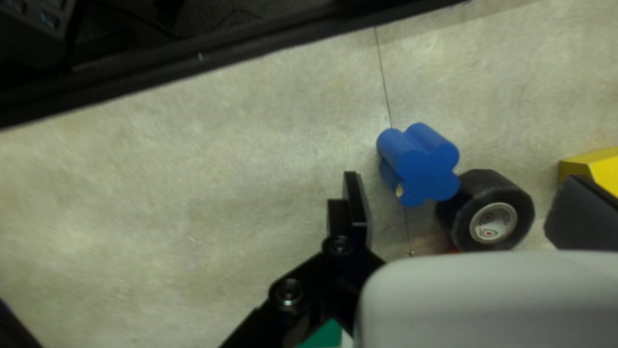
the black tape roll at [493, 212] distance to camera	22.7cm
the blue lobed block at [422, 167] distance to camera	19.3cm
the blue lobed block at [422, 167] grasp width	5.2cm
est. distance the black tape roll at [493, 212] to the blue lobed block at [422, 167]	7.3cm
